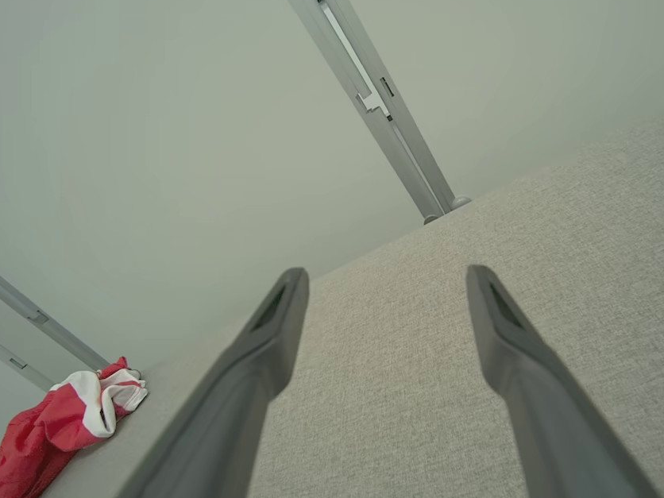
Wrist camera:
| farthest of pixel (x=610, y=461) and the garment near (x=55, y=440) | The garment near (x=55, y=440). |
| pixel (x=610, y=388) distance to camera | 187 mm. |
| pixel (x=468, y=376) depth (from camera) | 245 mm. |
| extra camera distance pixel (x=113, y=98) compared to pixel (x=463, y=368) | 486 mm. |
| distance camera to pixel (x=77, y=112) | 763 mm. |
